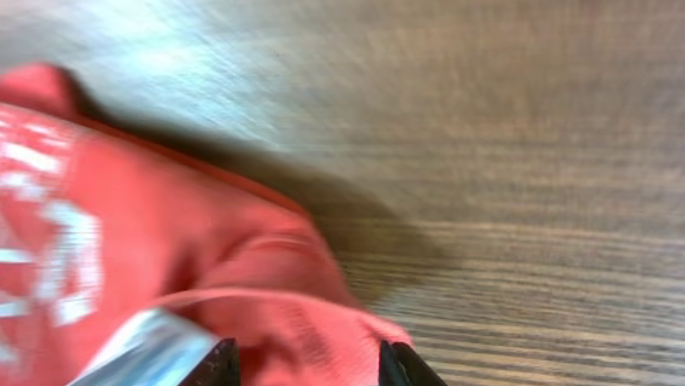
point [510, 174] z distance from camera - 5.8 inches
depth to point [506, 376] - 6.3 inches
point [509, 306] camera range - 6.1 inches
